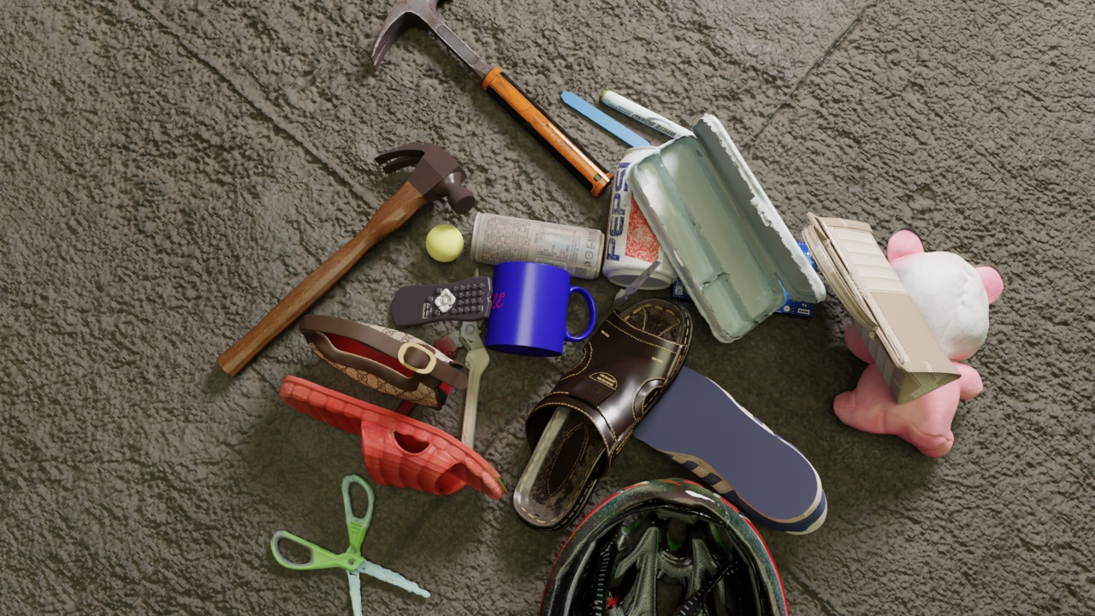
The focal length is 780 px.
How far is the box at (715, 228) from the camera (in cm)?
74.3
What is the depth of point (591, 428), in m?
0.73
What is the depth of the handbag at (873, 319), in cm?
70.1
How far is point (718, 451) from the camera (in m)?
0.75
